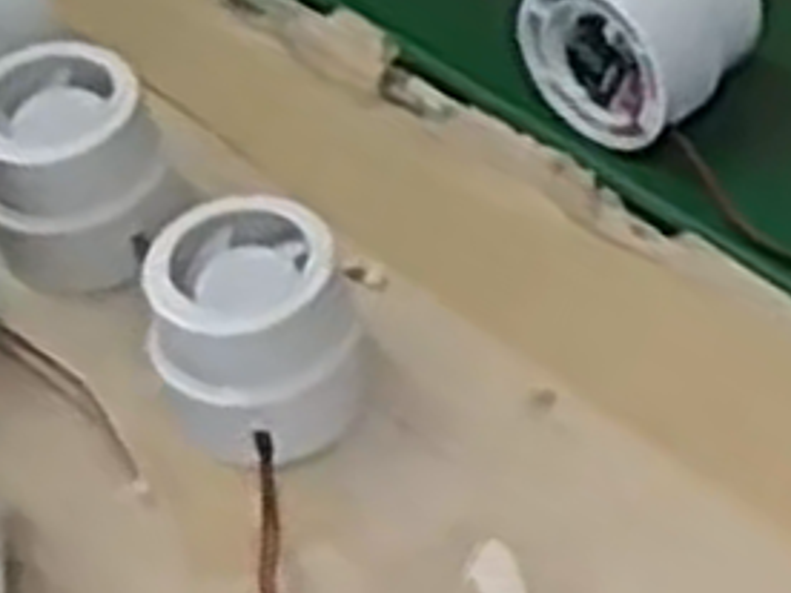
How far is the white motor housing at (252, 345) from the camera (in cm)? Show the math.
Endpoints: (243, 195), (241, 465)
Actual span ≈ 6.9 cm
Apparent span = √((243 − 241)² + (465 − 195)²) = 270 px
Focal length ≈ 2220 px
Distance = focal length × actual span / apparent span = 2220 × 6.9 / 270 = 56.7 cm
